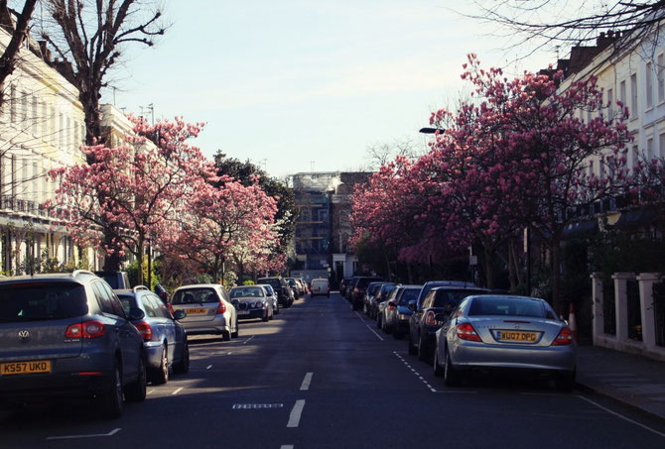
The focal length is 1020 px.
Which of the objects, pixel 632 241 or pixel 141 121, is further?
pixel 141 121

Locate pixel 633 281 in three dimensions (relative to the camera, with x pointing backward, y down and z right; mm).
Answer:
(-21984, 1240, 6489)

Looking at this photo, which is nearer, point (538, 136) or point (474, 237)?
point (538, 136)

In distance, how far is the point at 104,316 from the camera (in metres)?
12.2

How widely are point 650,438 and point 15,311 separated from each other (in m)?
7.05

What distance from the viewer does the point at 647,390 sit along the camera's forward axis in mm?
14828

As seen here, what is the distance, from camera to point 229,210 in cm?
6169

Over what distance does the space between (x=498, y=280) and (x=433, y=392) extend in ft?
126

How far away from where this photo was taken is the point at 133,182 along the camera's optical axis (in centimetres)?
3922

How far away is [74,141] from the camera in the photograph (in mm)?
57062

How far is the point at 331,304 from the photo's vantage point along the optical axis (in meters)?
73.6

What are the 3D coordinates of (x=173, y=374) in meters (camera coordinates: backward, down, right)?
(-19.09, 2.80, -2.98)

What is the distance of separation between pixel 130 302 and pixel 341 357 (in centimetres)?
678

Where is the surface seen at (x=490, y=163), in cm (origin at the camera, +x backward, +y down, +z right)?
(-3091, -186, 479)

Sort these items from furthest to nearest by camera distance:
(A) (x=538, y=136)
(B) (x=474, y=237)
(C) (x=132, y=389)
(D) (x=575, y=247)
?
(B) (x=474, y=237), (D) (x=575, y=247), (A) (x=538, y=136), (C) (x=132, y=389)

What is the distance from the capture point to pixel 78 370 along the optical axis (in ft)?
37.4

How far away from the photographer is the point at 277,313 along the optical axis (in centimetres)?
5450

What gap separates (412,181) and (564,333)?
78.3 ft

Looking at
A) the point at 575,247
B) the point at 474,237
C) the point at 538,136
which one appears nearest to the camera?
the point at 538,136

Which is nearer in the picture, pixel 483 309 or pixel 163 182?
pixel 483 309

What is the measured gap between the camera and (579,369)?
18.4 meters

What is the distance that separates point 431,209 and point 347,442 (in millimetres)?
29747

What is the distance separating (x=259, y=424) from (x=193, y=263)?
50.3 meters
